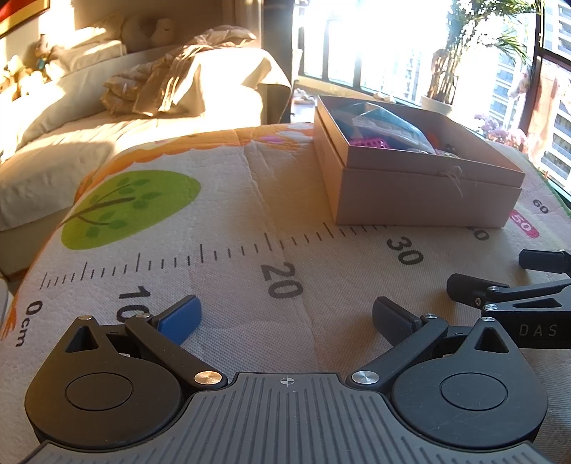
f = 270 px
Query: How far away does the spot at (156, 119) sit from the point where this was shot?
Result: 75.8 centimetres
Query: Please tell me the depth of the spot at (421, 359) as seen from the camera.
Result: 6.9 centimetres
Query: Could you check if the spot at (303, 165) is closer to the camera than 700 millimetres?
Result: yes
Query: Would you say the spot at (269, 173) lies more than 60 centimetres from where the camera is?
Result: no
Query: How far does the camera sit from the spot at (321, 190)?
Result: 26.0 centimetres
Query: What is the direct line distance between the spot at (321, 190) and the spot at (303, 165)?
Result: 5.6 centimetres
